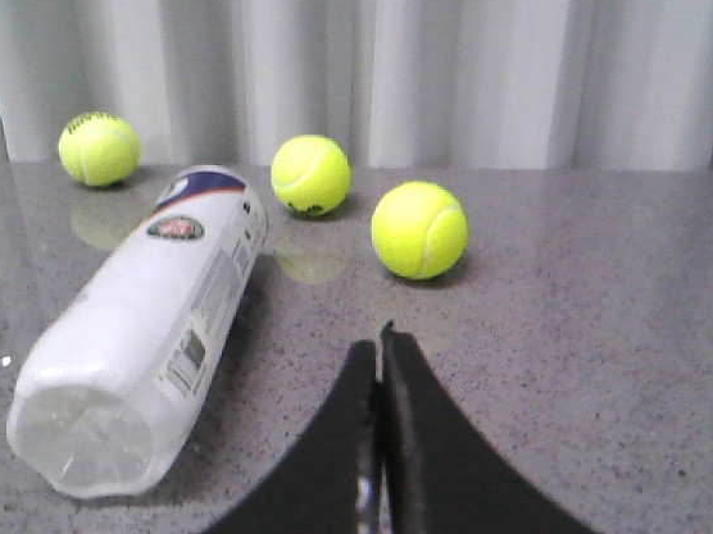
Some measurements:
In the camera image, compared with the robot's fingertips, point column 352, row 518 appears lower.
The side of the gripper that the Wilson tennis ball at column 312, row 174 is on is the left.
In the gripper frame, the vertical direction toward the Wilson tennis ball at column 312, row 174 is down.
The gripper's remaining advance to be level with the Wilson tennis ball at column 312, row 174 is 40.1 centimeters.
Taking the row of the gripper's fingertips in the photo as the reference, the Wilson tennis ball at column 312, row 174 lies above it.
